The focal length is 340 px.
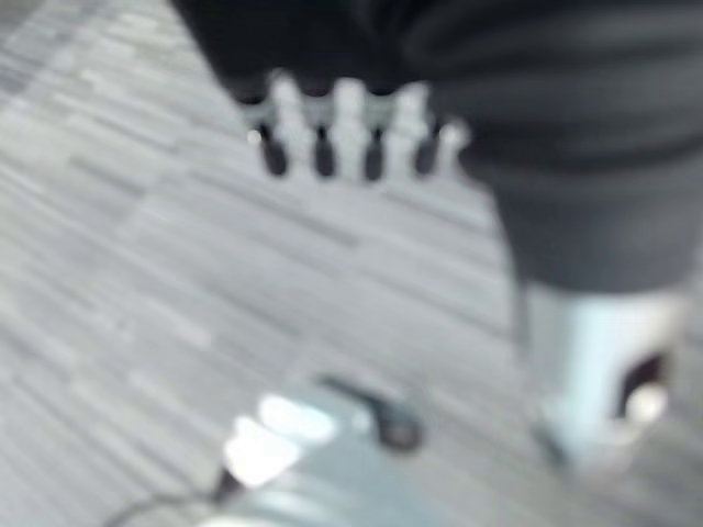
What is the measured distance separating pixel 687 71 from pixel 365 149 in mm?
94

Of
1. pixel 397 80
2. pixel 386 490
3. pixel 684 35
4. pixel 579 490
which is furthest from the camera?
pixel 579 490

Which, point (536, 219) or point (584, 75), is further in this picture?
point (536, 219)

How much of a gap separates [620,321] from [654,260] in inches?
0.94

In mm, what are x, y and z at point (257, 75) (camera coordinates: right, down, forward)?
(-27, -56, 92)

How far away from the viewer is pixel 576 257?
0.106 metres

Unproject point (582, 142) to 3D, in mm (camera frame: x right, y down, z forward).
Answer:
(54, -35, 83)

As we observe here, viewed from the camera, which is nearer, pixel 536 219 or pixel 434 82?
pixel 434 82

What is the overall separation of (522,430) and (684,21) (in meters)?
0.467

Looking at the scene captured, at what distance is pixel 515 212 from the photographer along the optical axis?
0.348 feet

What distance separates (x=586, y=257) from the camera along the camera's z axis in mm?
105

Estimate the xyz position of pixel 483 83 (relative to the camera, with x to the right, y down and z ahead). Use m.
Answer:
(0.026, -0.041, 0.070)

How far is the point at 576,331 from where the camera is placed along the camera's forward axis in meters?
0.123

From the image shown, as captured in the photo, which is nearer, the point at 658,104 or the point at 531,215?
the point at 658,104

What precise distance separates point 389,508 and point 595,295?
0.110 metres

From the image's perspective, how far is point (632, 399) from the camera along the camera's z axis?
0.134m

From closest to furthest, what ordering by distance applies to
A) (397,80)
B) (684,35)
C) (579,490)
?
1. (684,35)
2. (397,80)
3. (579,490)

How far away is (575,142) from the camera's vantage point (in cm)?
8.4

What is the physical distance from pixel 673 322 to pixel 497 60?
11.2 cm

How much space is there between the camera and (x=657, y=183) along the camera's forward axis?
0.279 feet

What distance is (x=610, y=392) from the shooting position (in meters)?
0.134

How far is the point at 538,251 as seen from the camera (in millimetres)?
112

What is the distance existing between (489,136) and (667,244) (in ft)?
0.211
